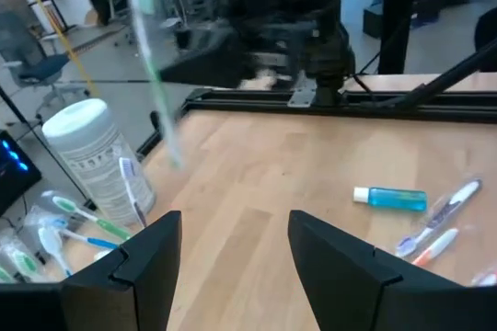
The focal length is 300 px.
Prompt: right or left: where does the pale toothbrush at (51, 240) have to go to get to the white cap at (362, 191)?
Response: right

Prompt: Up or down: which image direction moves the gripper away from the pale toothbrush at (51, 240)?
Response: up

